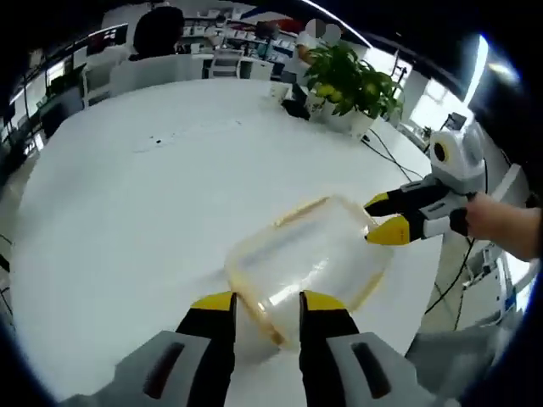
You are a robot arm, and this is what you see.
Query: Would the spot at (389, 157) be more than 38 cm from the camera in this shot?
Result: Yep.
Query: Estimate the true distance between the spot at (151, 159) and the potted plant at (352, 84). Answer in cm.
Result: The distance is about 58.0 cm.
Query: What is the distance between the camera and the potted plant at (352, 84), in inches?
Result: I'd estimate 16.1 in.
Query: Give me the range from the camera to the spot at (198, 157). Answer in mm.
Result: 305 mm.
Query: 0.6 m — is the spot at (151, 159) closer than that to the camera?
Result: Yep.
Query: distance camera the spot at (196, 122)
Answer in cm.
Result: Somewhere near 38.5 cm.
